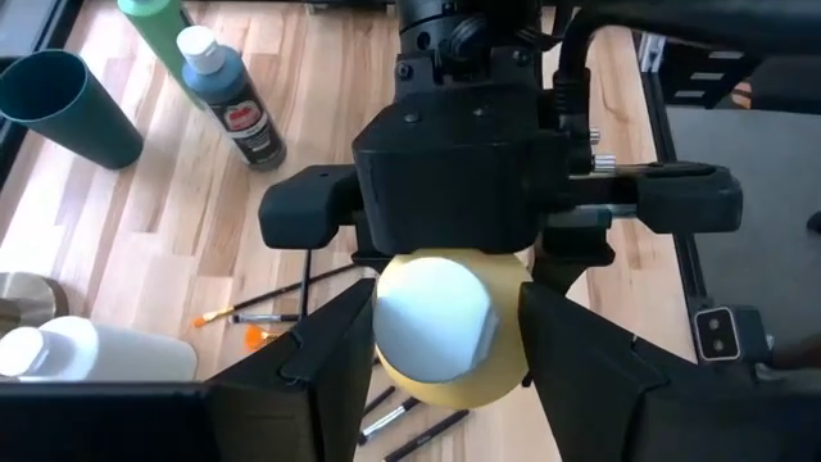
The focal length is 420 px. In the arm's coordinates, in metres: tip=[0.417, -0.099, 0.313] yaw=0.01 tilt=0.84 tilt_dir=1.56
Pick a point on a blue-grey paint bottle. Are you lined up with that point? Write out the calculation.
Blue-grey paint bottle: pixel (214, 75)
Spot straight below the gripper: (451, 307)
Error right in the picture ≈ -0.168 m
Error up in the picture ≈ 0.235 m
Picture right, in the arm's axes = (cos(yaw), sin(yaw)) = (cos(0.01), sin(0.01)) = (1.000, 0.010)
Picture up, in the arm's axes = (-sin(yaw), cos(yaw)) = (-0.010, 1.000)
Move = error right · picture right + error up · picture up = -0.168 · (1.000, 0.010) + 0.235 · (-0.010, 1.000) = (-0.170, 0.233) m
Goal = tip + move = (0.417, -0.099) + (-0.170, 0.233) = (0.247, 0.134) m
Distance to move = √((-0.170)² + 0.233²) = 0.288 m
Lined up (within 0.02 m)? 0.288 ≥ 0.02, so no
